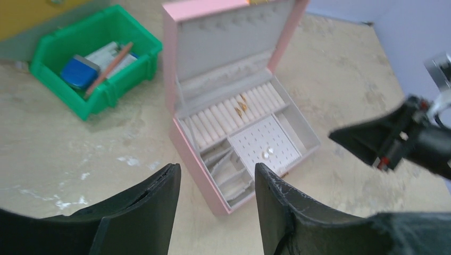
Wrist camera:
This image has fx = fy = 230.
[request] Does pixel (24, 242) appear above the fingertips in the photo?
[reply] no
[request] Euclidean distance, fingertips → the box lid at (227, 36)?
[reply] 9.0 in
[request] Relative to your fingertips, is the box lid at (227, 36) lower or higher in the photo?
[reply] higher
